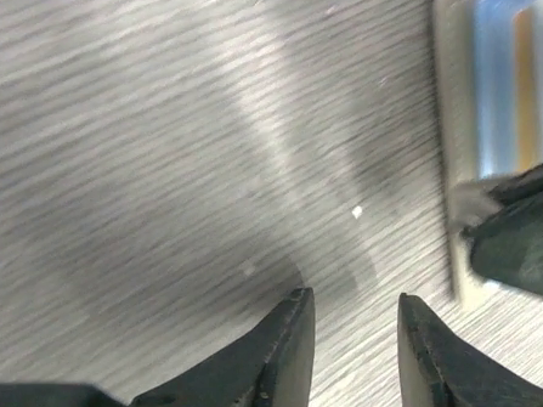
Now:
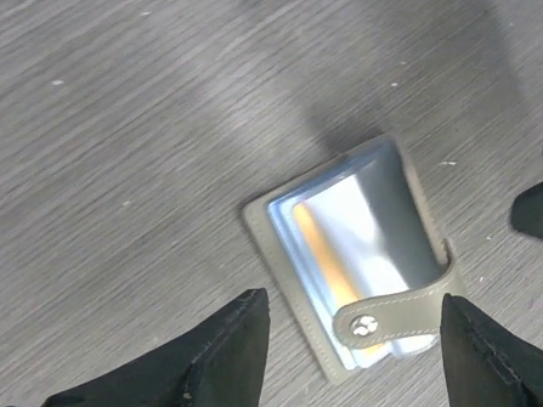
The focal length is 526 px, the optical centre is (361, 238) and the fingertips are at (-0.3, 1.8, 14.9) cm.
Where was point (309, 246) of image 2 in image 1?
[513, 62]
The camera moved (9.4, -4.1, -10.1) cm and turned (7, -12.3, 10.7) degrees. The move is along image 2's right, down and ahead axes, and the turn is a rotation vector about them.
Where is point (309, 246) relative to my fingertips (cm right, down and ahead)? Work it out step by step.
Same point in image 1: (513, 62)
Lens distortion: small
Corrected for the turn = (513, 62) rotated by (-7, 12.3, -10.7) degrees = (604, 83)
Parallax in x = 604 − 309 = 295 px
Pixels from centre = 604 − 361 = 243 px
Depth = (focal length × move right − pixels from centre × move ahead) / parallax = (526 × 9.4 − 243 × (-10.1)) / 295 = (4944.4 − (-2454.3)) / 295 = 7398.7 / 295 = 25.1 cm
Right of the camera = (x − centre x) × depth / focal length = (309 − 361) × 25.1 / 526 = -2.5 cm
Down from the camera = (y − centre y) × depth / focal length = (246 − 238) × 25.1 / 526 = 0.4 cm
Offset = (right, down, depth) − fingertips = (-2.5, 0.4, 25.1) − (-0.3, 1.8, 14.9) = (-2.2, -1.4, 10.2) cm
Between the fingers? no
